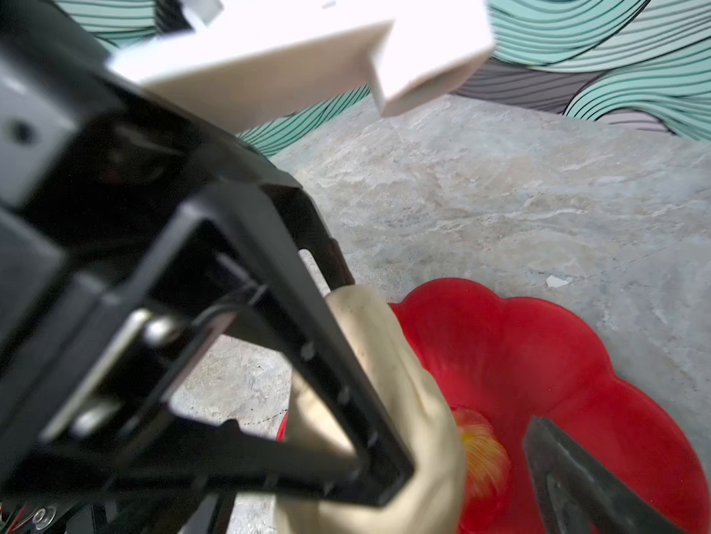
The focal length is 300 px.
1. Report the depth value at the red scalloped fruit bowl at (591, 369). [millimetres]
about 199 millimetres
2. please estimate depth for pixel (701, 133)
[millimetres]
about 368 millimetres
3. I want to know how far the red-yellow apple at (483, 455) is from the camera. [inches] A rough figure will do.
about 7 inches
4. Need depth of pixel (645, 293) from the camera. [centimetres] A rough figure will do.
about 26 centimetres
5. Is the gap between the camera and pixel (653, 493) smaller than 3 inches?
no
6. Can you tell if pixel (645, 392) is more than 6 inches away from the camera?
yes
